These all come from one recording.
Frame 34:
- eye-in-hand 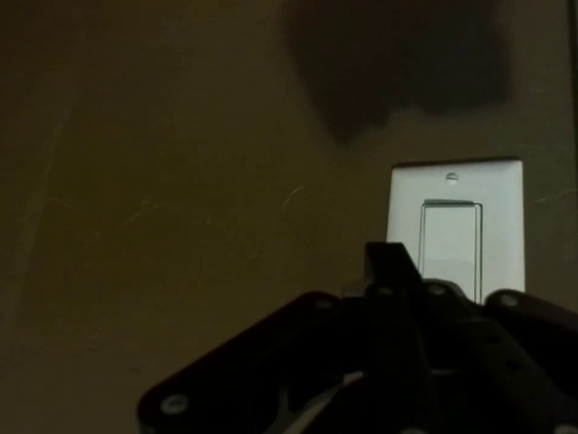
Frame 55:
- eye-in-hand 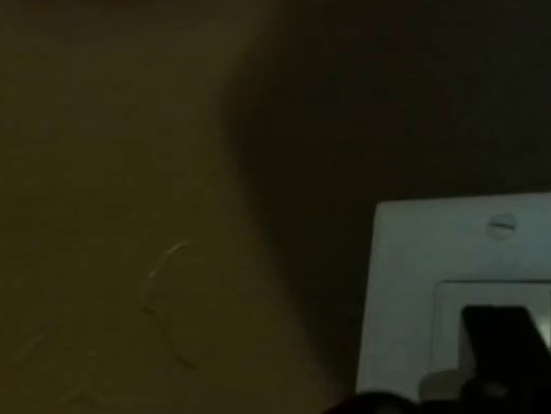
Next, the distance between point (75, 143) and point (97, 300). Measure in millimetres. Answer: Roughly 63 millimetres.
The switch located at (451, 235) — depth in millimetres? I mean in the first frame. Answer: Roughly 238 millimetres.
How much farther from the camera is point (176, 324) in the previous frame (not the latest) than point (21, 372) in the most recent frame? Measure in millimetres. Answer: 62 millimetres.
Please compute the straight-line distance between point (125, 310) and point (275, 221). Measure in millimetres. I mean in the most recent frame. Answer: Roughly 54 millimetres.
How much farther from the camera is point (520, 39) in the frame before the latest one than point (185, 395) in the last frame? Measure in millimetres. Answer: 46 millimetres.
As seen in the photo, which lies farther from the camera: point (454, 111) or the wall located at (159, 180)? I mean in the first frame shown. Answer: The wall located at (159, 180).
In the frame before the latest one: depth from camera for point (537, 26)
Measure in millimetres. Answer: Roughly 261 millimetres.
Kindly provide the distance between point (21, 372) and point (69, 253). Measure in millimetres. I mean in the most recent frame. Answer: Roughly 40 millimetres.
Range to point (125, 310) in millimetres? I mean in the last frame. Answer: Roughly 238 millimetres.
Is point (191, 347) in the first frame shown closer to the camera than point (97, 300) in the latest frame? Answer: Nope.
